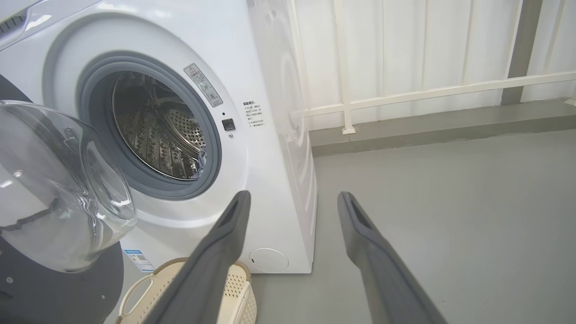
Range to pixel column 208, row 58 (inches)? That's 13.7 inches.
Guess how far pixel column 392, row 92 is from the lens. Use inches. Around 43.0 inches.
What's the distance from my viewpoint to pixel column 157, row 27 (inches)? About 13.7 inches from the camera.
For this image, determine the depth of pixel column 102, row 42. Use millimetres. Roughly 375 millimetres.
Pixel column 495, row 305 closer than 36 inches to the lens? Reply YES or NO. YES
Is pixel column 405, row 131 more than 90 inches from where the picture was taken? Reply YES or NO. NO
